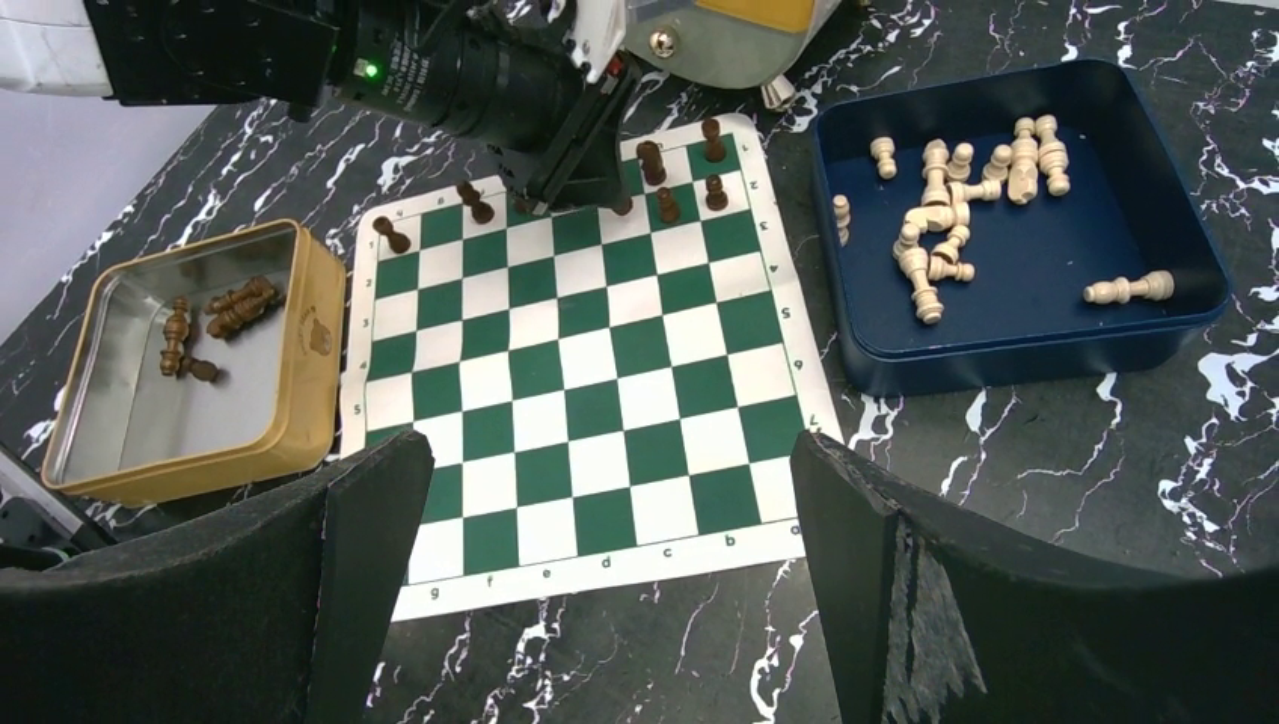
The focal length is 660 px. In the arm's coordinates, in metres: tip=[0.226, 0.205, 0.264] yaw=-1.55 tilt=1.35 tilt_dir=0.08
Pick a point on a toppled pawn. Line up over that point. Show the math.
Toppled pawn: pixel (472, 199)
Going straight down, the gripper lands at: (730, 594)
Error right in the picture ≈ -0.172 m
Error up in the picture ≈ 0.290 m
Picture right, in the arm's axes = (cos(yaw), sin(yaw)) = (cos(-1.55), sin(-1.55)) = (0.021, -1.000)
Picture up, in the arm's axes = (-sin(yaw), cos(yaw)) = (1.000, 0.021)
Move = error right × picture right + error up × picture up = -0.172 × (0.021, -1.000) + 0.290 × (1.000, 0.021) = (0.286, 0.178) m
New position = tip + move = (0.226, 0.205) + (0.286, 0.178) = (0.512, 0.383) m
Length of the move = √(0.286² + 0.178²) = 0.337 m
Lined up before the move (within 0.02 m)? 0.337 ≥ 0.02, so no
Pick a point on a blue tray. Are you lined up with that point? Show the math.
Blue tray: pixel (1130, 240)
Going straight down, the gripper lands at: (730, 594)
Error right in the picture ≈ 0.258 m
Error up in the picture ≈ 0.194 m
Picture right, in the arm's axes = (cos(yaw), sin(yaw)) = (cos(-1.55), sin(-1.55)) = (0.021, -1.000)
Picture up, in the arm's axes = (-sin(yaw), cos(yaw)) = (1.000, 0.021)
Move = error right × picture right + error up × picture up = 0.258 × (0.021, -1.000) + 0.194 × (1.000, 0.021) = (0.199, -0.254) m
New position = tip + move = (0.226, 0.205) + (0.199, -0.254) = (0.425, -0.049) m
Length of the move = √(0.199² + (-0.254)²) = 0.323 m
Lined up (within 0.02 m)? 0.323 ≥ 0.02, so no
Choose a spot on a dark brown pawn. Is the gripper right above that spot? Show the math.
Dark brown pawn: pixel (717, 151)
Going straight down, the gripper lands at: (730, 594)
Error right in the picture ≈ 0.014 m
Error up in the picture ≈ 0.309 m
Picture right, in the arm's axes = (cos(yaw), sin(yaw)) = (cos(-1.55), sin(-1.55)) = (0.021, -1.000)
Picture up, in the arm's axes = (-sin(yaw), cos(yaw)) = (1.000, 0.021)
Move = error right × picture right + error up × picture up = 0.014 × (0.021, -1.000) + 0.309 × (1.000, 0.021) = (0.309, -0.008) m
New position = tip + move = (0.226, 0.205) + (0.309, -0.008) = (0.535, 0.197) m
Length of the move = √(0.309² + (-0.008)²) = 0.309 m
Lined up (within 0.02 m)? 0.309 ≥ 0.02, so no
